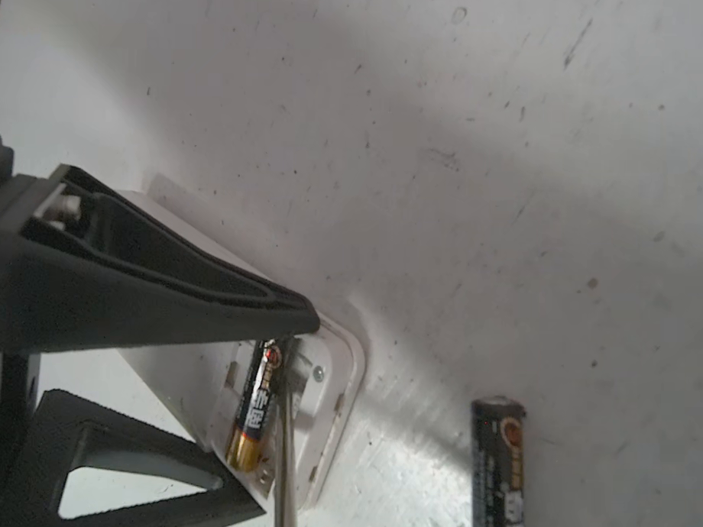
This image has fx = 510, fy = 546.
* **the spot at [449, 267] observed depth:** 13 centimetres
* **3D distance between the spot at [238, 333] and the spot at [396, 305]:** 4 centimetres
* **depth of the spot at [384, 223]:** 14 centimetres
